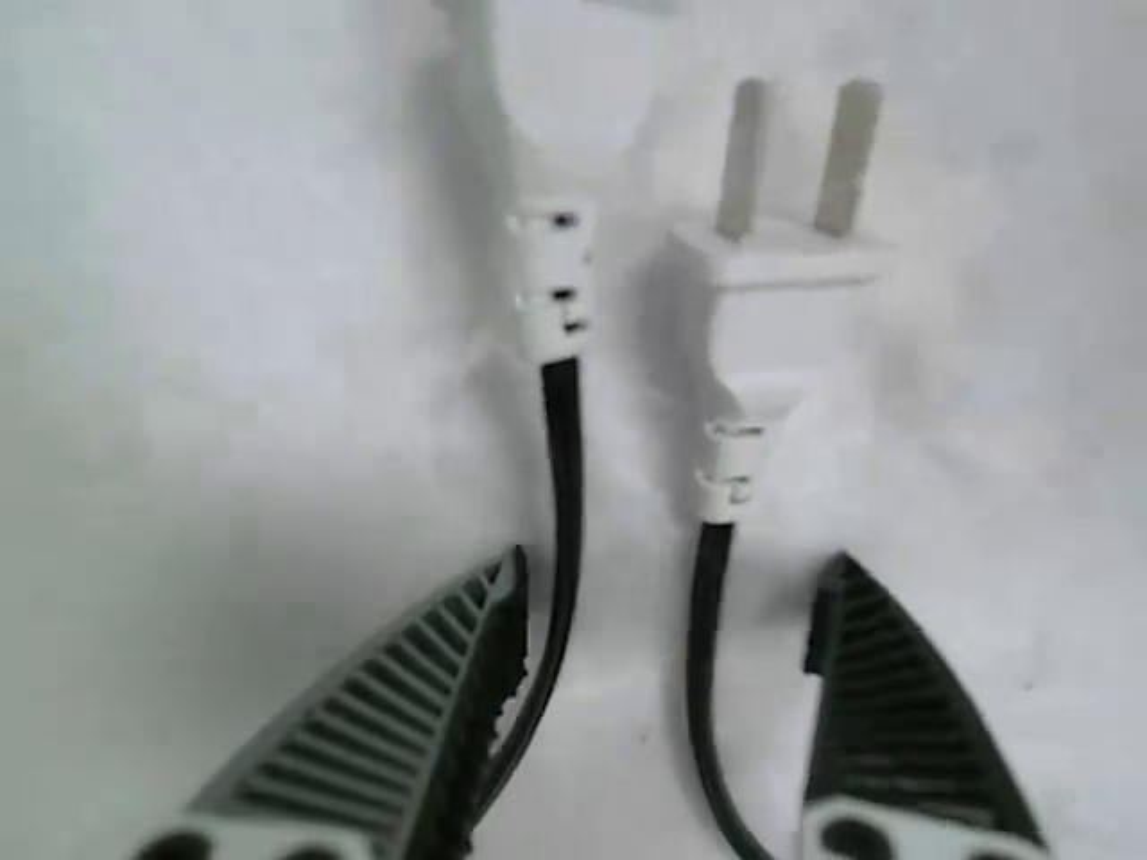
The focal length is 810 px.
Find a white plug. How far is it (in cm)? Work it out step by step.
Pixel: (771, 285)
Edges: (680, 305), (859, 292)
Size in the image = √((859 − 680)² + (305 − 292)²) = 179 px
True size ≈ 1.9 cm
Distance from the camera = focal length × true size / size in the image = 810 × 1.9 / 179 = 8.6 cm
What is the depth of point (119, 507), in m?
0.105
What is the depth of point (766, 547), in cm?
11.5
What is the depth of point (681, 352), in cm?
10.0
